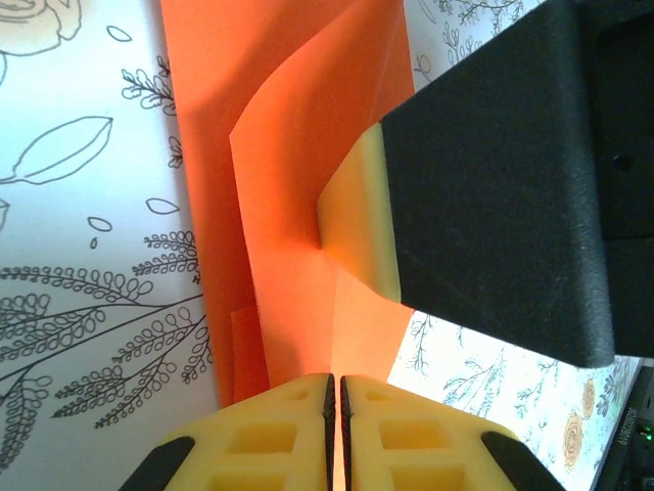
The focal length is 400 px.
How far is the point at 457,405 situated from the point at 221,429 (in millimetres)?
128

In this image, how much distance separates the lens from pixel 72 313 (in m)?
0.08

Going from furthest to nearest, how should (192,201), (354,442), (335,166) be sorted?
(335,166) > (192,201) > (354,442)

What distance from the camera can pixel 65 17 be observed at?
7.7cm

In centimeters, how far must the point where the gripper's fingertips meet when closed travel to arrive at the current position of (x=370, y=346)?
3.7

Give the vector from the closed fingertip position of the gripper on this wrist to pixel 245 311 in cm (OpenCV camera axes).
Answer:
(-2.3, -1.8, 0.8)

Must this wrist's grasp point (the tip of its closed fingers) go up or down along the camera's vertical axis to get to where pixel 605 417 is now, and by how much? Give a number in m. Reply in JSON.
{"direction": "down", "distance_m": 0.100}

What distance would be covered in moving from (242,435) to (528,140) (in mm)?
66

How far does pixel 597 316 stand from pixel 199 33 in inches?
3.90

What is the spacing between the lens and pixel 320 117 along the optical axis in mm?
115

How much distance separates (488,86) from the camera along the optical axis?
0.200 ft

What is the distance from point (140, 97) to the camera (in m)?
0.09

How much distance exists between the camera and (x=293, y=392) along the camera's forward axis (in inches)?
3.15

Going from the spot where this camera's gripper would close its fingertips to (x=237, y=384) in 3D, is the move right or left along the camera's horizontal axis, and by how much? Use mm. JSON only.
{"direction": "left", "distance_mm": 25}

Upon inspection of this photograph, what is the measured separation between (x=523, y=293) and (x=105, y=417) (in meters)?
0.08

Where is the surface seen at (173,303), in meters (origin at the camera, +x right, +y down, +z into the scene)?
(-0.035, 0.013, 0.089)

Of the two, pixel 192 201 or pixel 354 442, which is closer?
pixel 354 442

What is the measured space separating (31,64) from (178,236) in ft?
0.14

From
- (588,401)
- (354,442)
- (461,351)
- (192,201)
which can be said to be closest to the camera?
(354,442)

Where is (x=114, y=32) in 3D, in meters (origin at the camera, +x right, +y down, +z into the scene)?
(-0.045, -0.045, 0.083)

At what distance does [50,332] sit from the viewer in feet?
0.24

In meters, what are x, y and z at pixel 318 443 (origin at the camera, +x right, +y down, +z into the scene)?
(-0.002, 0.031, 0.061)

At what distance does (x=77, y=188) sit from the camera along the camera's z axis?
78mm

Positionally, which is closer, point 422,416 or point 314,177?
point 422,416

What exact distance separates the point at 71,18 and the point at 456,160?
79 millimetres

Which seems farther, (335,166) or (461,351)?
(461,351)

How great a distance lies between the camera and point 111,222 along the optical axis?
0.08 metres
